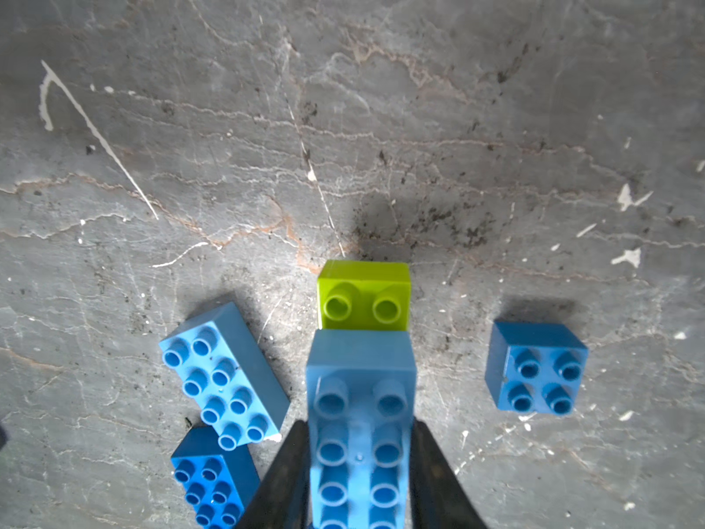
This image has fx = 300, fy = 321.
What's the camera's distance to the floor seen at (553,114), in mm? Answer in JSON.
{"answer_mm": 109}
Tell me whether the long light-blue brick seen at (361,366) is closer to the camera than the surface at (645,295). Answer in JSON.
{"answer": true}
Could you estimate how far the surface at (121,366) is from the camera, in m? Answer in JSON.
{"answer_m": 0.173}
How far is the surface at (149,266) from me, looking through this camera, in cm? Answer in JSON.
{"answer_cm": 15.1}
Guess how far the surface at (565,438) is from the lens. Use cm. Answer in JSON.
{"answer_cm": 15.3}
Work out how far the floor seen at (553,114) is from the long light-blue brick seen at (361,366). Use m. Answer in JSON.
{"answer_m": 0.112}
